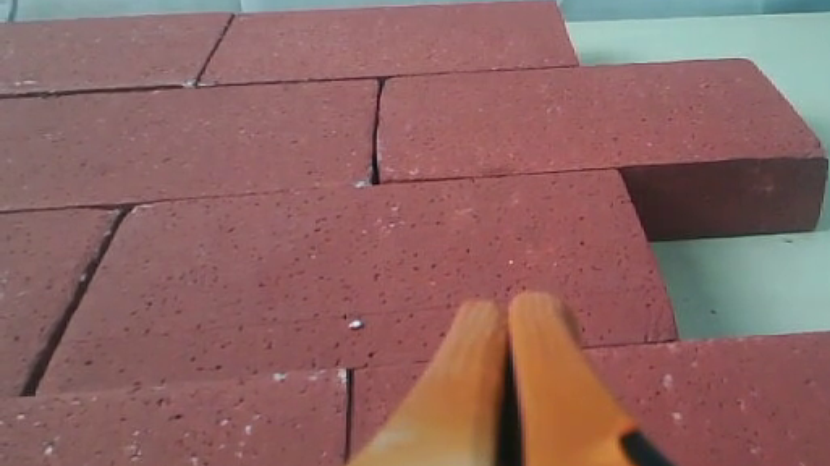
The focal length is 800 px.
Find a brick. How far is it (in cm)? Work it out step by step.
Position in the image: (717, 159)
Endpoints: (379, 166), (819, 142)
Apparent span = √((819 − 379)² + (166 − 142)²) = 441 px
True span ≈ 22.9 cm
Distance from the camera = focal length × true span ÷ apparent span = 800 × 22.9 ÷ 441 = 41.5 cm
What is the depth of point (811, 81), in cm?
58.5
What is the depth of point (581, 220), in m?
0.362
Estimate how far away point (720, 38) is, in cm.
65.3
